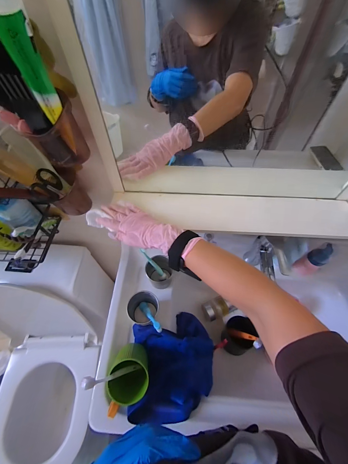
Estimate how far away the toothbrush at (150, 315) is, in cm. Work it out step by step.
Opposite edges: (141, 302), (159, 333)
True span across the view ≈ 8.8 cm
Span in pixels = √((159 - 141)² + (333 - 302)²) = 36 px
Focal length ≈ 210 px
Distance from the camera = focal length × true span / span in pixels = 210 × 8.8 / 36 = 51.3 cm
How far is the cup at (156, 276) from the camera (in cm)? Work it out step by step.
Opposite edges: (159, 255), (159, 289)
True span across the view ≈ 9.7 cm
Span in pixels = 289 - 255 = 34 px
Distance from the camera = focal length × true span / span in pixels = 210 × 9.7 / 34 = 59.9 cm
